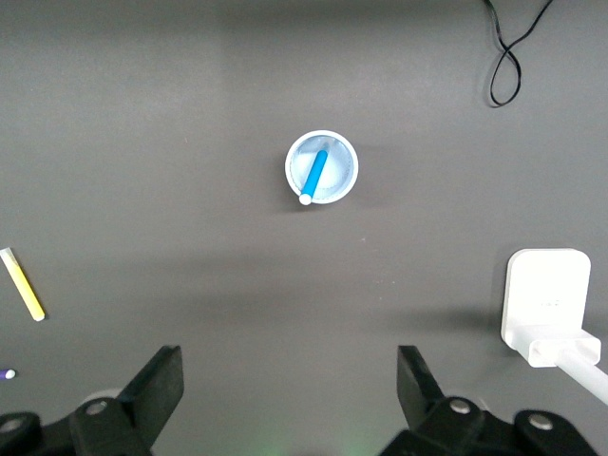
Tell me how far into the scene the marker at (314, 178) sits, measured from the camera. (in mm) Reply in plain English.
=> Seen from the camera, the marker at (314, 178) lies at a depth of 470 millimeters.
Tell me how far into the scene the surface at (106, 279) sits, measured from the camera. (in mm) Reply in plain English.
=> Seen from the camera, the surface at (106, 279) lies at a depth of 611 millimeters.
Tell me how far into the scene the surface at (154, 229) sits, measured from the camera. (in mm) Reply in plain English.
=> Seen from the camera, the surface at (154, 229) lies at a depth of 587 millimeters.
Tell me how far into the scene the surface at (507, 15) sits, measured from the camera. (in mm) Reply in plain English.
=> Seen from the camera, the surface at (507, 15) lies at a depth of 496 millimeters.
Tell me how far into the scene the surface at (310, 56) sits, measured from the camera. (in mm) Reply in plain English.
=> Seen from the camera, the surface at (310, 56) lies at a depth of 518 millimeters.
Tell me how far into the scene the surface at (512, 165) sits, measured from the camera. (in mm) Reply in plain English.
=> Seen from the camera, the surface at (512, 165) lies at a depth of 540 millimeters.
